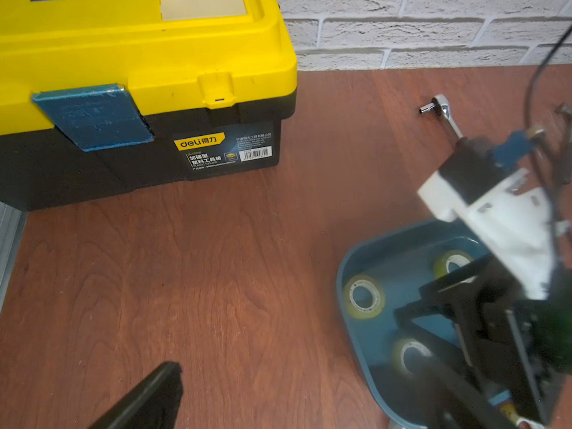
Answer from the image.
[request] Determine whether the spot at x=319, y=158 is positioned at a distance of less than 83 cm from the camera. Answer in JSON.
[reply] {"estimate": true}
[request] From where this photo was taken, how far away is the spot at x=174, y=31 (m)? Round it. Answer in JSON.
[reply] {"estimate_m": 0.21}
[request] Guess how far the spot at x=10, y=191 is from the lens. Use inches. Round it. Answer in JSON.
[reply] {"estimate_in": 12}
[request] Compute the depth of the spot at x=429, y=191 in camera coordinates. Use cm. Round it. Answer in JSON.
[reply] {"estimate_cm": 18}
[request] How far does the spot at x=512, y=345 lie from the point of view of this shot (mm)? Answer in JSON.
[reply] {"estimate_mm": 151}
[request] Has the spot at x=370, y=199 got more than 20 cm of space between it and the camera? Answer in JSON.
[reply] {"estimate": true}
